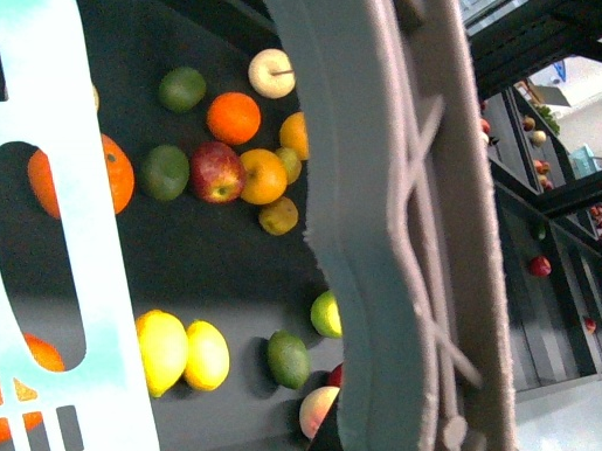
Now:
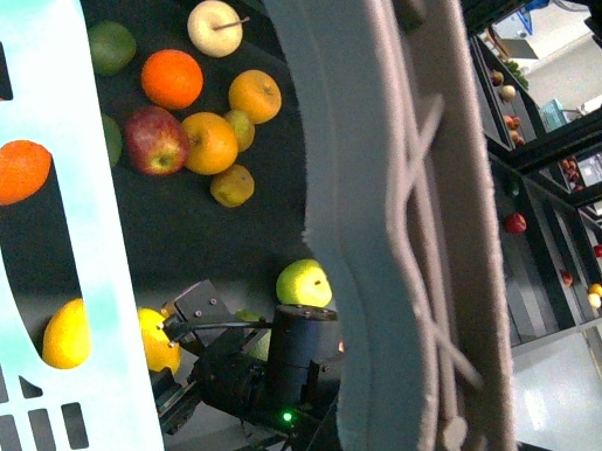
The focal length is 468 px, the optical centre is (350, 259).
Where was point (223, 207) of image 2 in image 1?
[269, 235]
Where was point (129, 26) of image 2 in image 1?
[202, 71]
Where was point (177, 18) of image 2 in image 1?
[241, 64]
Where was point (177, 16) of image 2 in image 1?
[242, 63]
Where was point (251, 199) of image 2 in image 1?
[294, 228]
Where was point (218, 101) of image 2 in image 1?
[271, 138]
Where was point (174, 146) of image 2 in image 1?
[234, 178]
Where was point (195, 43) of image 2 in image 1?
[255, 86]
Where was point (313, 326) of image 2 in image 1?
hidden
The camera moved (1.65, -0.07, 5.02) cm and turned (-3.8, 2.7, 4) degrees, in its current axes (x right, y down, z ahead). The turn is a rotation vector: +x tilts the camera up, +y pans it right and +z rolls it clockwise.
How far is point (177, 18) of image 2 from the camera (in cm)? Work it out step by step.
Match in image 1: (241, 64)
Lens distortion: small
Corrected for the turn = (241, 64) rotated by (3.8, -2.7, -4) degrees = (199, 33)
Disparity in x = 199 - 177 = 22 px
Pixels from centre = 199 - 350 = -151 px
Depth = (focal length × move right - pixels from centre × move ahead) / disparity = (468 × 1.65 - (-151) × 5.02) / 22 = (772.2 - (-758.02)) / 22 = 1530.22 / 22 = 69.6 cm
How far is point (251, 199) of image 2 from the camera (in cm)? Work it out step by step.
Match in image 1: (294, 228)
Lens distortion: small
Corrected for the turn = (294, 228) rotated by (3.8, -2.7, -4) degrees = (268, 201)
Disparity in x = 268 - 251 = 17 px
Pixels from centre = 268 - 350 = -82 px
Depth = (focal length × move right - pixels from centre × move ahead) / disparity = (468 × 1.65 - (-82) × 5.02) / 17 = (772.2 - (-411.64)) / 17 = 1183.84 / 17 = 69.6 cm
